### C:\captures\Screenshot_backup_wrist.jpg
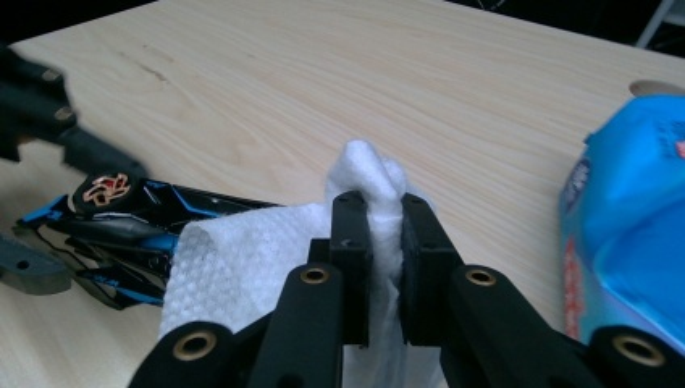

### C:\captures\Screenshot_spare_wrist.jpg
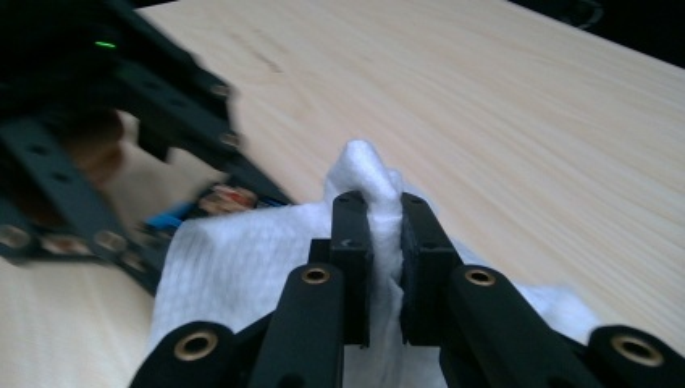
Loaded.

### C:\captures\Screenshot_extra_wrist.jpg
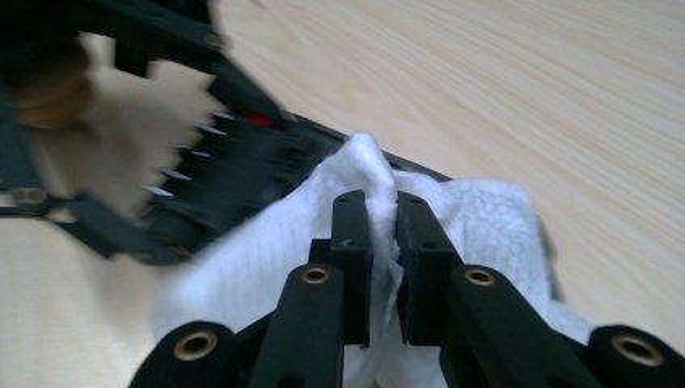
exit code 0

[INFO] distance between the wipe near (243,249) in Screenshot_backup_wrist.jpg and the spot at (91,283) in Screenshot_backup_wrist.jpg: 0.11 m
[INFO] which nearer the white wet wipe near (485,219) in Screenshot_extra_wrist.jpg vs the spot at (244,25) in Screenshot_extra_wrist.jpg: the white wet wipe near (485,219) in Screenshot_extra_wrist.jpg
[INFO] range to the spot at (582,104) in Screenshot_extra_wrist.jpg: 0.20 m
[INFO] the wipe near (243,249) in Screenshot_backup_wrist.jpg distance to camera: 0.09 m
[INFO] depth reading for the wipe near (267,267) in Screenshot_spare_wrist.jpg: 0.09 m
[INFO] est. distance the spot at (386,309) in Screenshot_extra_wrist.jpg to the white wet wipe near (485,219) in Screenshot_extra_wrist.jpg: 0.04 m
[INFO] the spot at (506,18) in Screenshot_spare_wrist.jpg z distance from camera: 0.41 m
